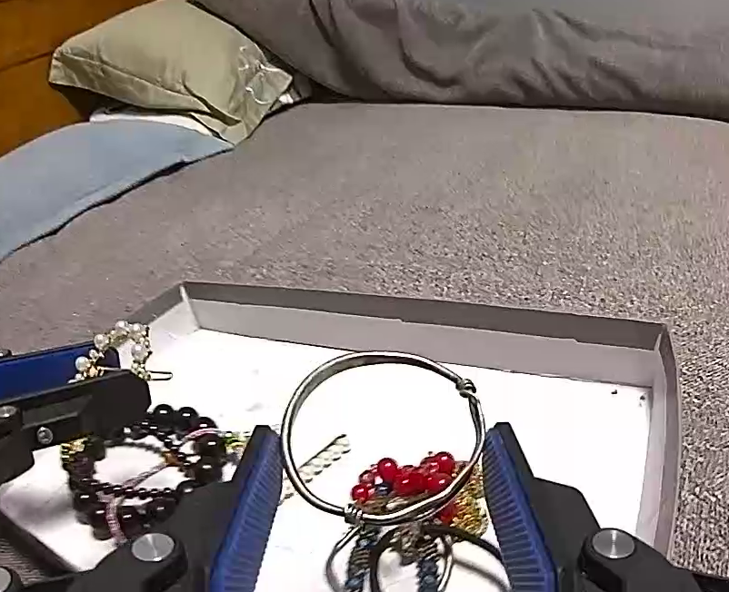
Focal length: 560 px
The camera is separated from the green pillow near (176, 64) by 90.7 centimetres.
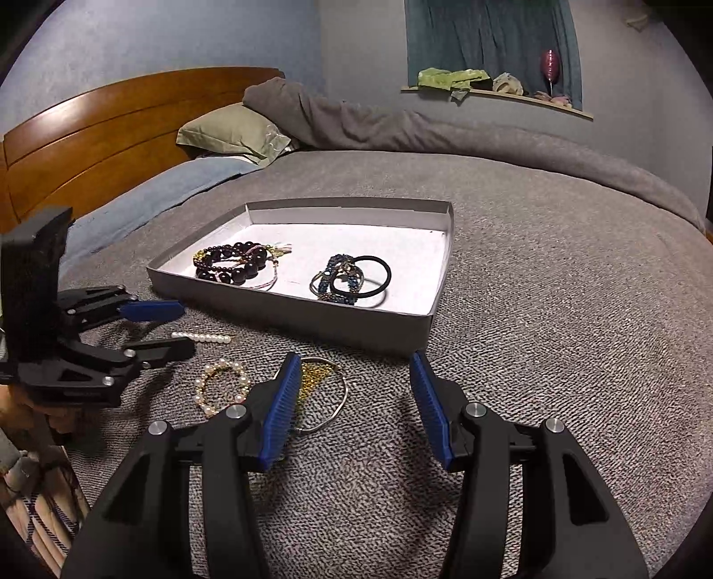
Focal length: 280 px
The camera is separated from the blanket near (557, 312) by 16.3 centimetres.
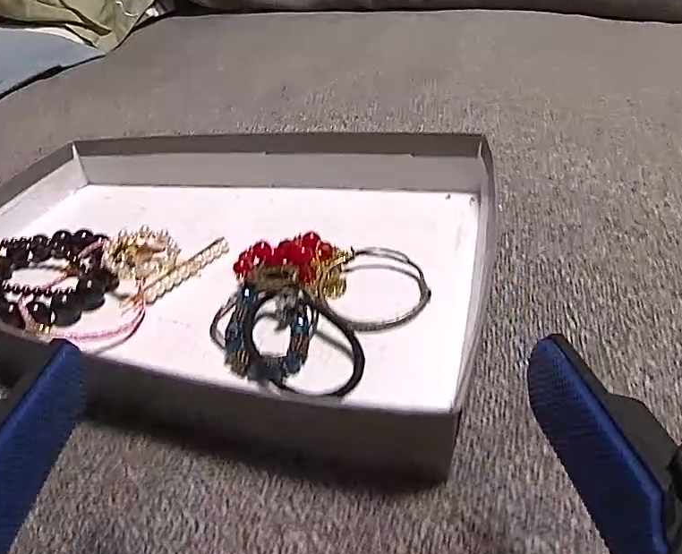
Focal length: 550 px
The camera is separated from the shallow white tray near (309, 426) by 15.1 centimetres.
